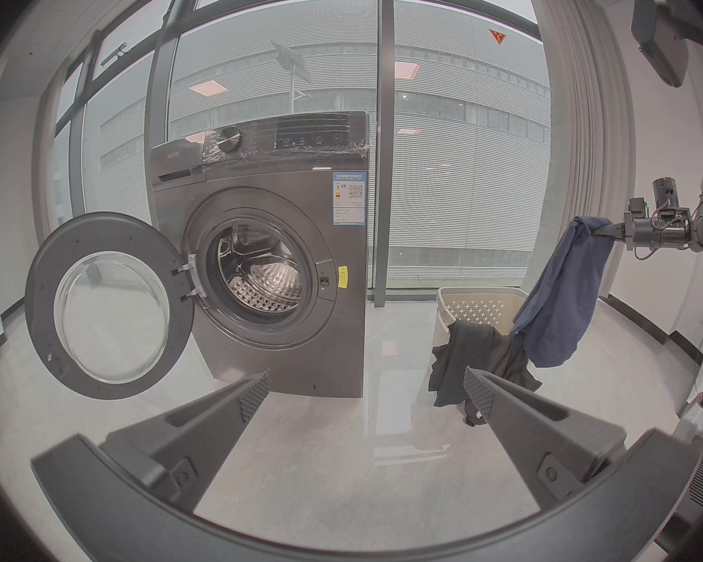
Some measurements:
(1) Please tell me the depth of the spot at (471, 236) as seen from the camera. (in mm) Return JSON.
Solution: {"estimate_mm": 1206}
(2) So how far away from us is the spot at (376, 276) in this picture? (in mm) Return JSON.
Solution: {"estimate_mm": 1176}
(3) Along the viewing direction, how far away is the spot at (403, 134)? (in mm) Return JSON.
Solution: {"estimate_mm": 966}
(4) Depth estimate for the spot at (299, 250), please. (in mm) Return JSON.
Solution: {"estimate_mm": 469}
